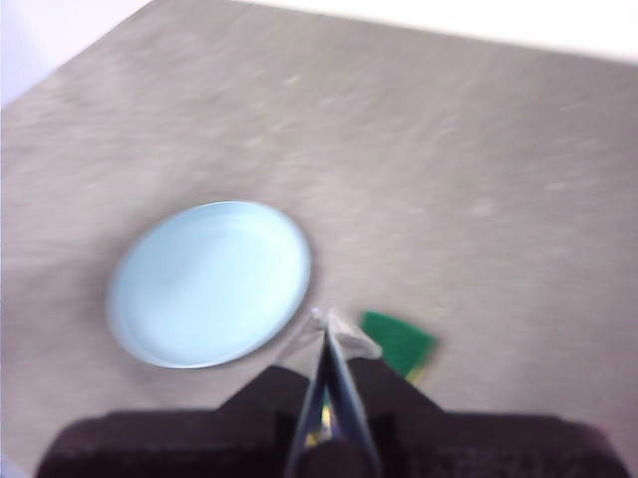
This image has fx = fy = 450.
In this image, the depth of the sponge at (399, 341) is roughly 382 mm.
In this image, the depth of the plate at (208, 283) is roughly 476 mm.
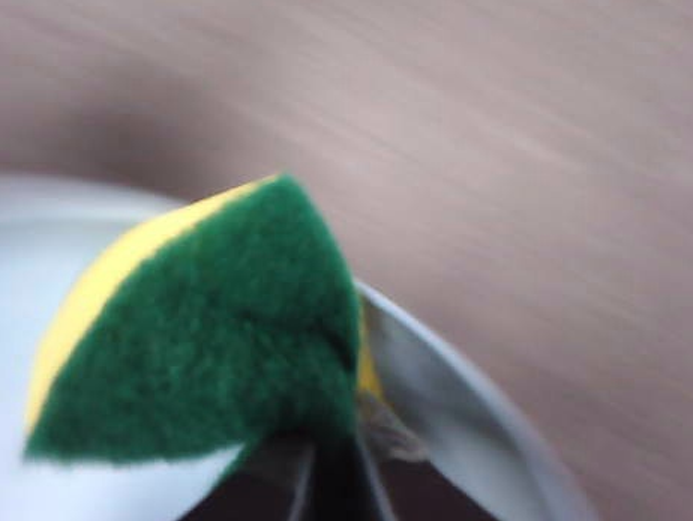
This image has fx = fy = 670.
In this image, the depth of the surface at (681, 394) is roughly 277 mm.
In this image, the depth of the surface at (471, 382) is roughly 272 mm.
